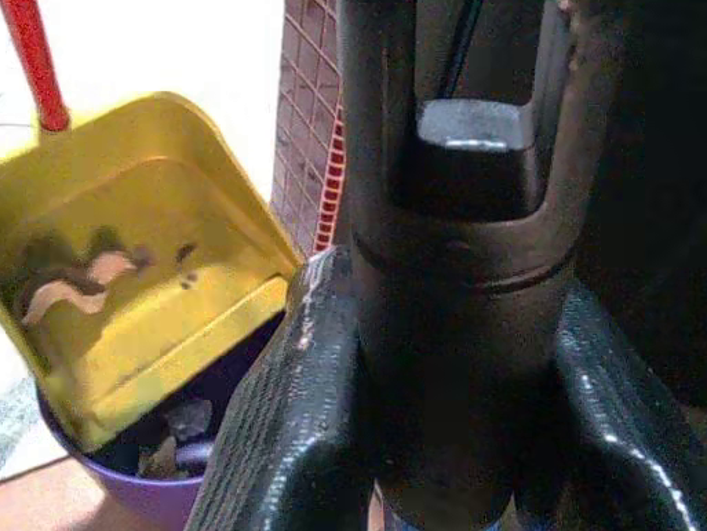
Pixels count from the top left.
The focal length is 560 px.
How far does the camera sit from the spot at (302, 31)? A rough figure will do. 65 cm
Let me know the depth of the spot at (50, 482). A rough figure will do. 80 cm
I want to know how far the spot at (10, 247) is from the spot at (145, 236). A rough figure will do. 12 cm
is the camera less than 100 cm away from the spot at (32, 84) yes
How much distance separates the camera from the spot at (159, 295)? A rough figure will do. 58 cm
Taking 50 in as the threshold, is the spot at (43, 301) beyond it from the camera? no
